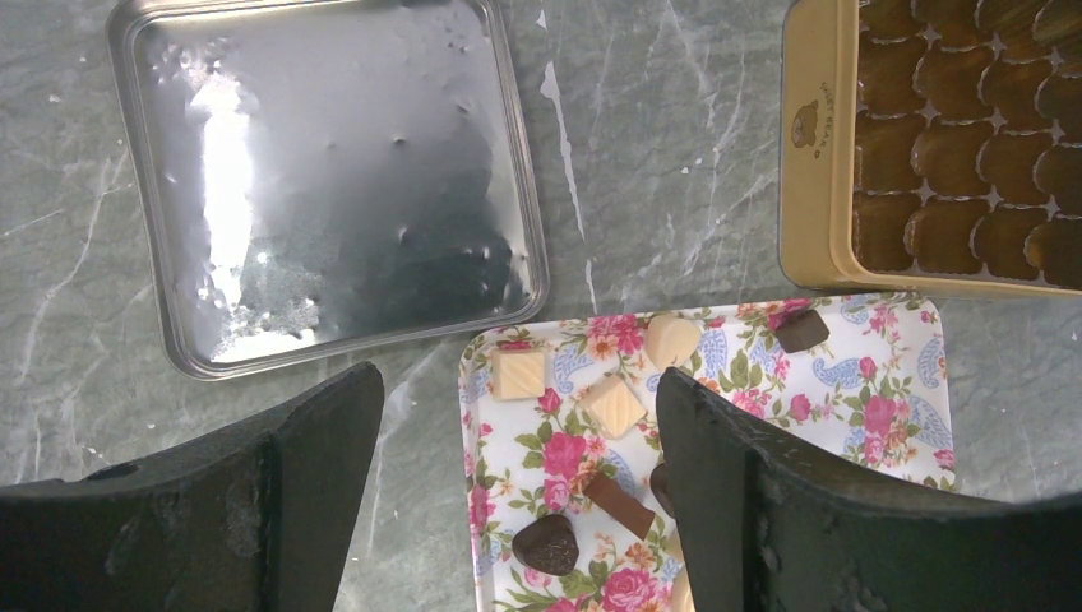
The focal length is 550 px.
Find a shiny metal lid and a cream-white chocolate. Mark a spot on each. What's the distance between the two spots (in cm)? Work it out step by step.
Shiny metal lid: pixel (324, 115), depth ≈ 28.0 cm
Cream-white chocolate: pixel (614, 408), depth ≈ 29.3 cm
Difference in the image plane ≈ 21.3 cm
Depth difference = 29.3 − 28.0 = 1.3 cm
Total distance = √(difference in the image plane² + depth difference²) = √(21.3² + 1.3²) = 21.3 cm
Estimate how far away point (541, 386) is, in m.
0.285
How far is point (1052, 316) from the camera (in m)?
0.376
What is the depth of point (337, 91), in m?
0.282
